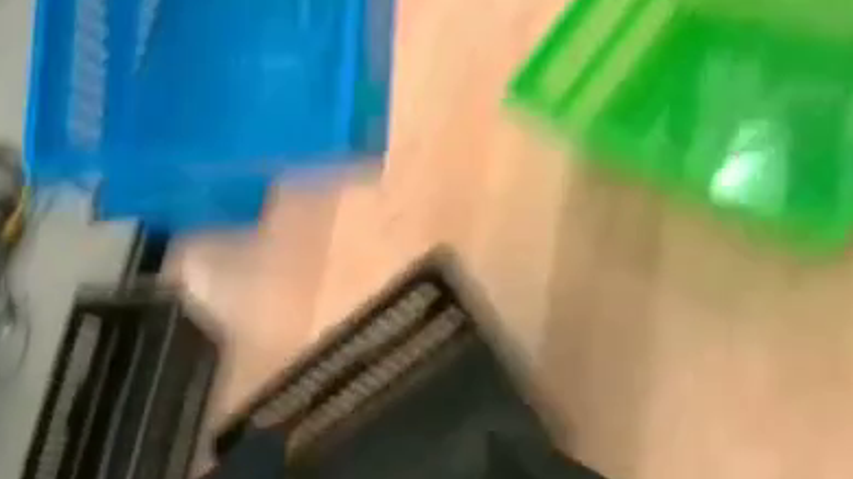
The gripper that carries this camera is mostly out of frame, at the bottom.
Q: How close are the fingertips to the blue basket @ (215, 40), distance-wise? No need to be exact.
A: 8 inches
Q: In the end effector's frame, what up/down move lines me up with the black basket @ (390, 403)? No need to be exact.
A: down 4 inches
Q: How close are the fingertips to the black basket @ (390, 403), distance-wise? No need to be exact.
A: 10 inches
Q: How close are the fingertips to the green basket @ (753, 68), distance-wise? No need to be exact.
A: 12 inches
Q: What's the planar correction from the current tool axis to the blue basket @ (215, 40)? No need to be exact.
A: left 2 inches / up 3 inches
